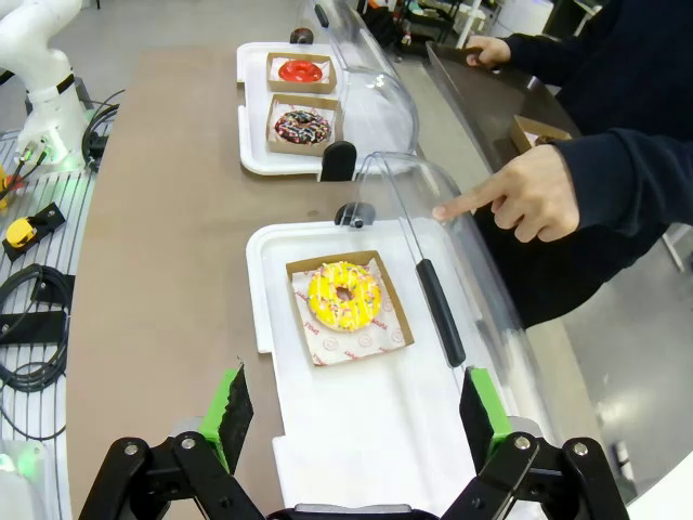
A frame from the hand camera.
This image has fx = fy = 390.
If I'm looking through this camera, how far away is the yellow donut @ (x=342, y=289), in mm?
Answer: 504
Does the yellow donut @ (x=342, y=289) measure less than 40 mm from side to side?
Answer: no
